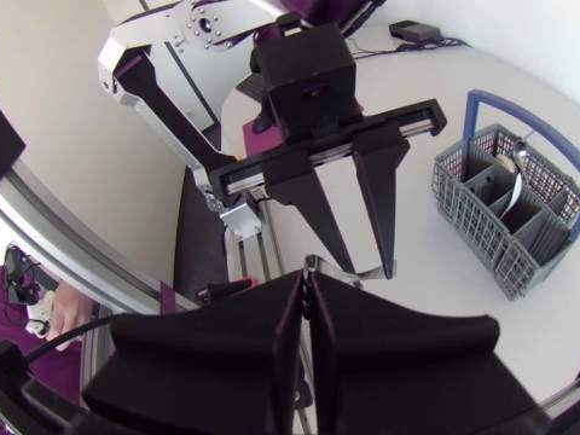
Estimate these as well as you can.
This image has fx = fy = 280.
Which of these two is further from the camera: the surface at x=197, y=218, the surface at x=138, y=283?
the surface at x=197, y=218

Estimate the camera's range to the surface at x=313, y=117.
148 mm

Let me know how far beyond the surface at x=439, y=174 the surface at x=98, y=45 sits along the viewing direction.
1167 mm

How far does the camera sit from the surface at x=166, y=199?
2023 mm

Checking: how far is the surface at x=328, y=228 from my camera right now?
155 mm

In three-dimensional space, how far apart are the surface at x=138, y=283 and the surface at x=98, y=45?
2474 mm

